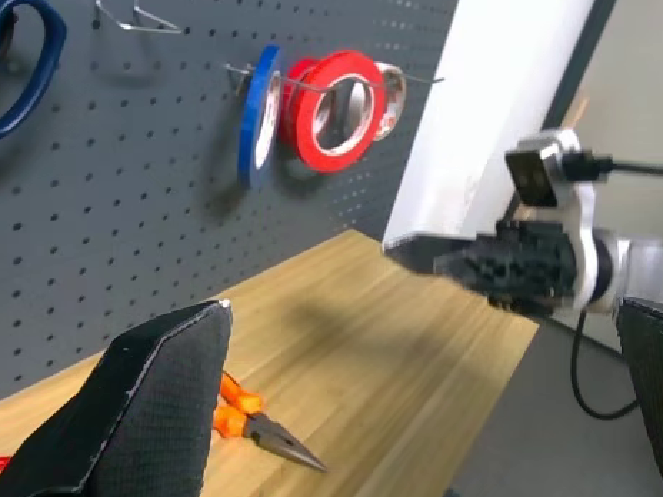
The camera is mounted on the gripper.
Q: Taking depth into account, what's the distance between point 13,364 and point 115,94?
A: 19.5 cm
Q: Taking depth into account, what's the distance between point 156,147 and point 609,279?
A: 33.2 cm
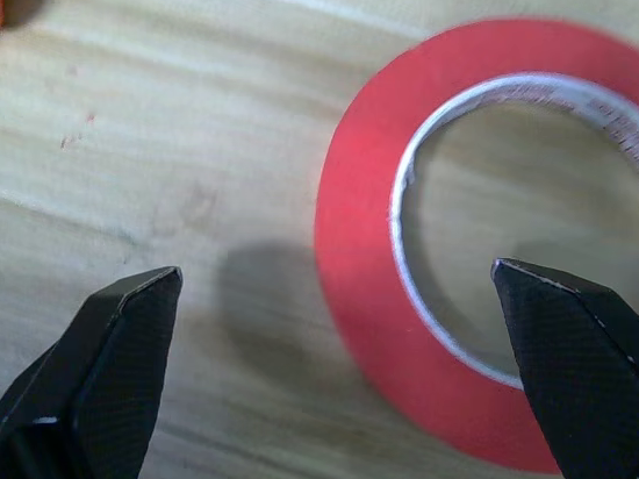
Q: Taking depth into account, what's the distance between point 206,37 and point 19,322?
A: 9.4 cm
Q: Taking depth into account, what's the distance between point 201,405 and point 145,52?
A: 9.9 cm
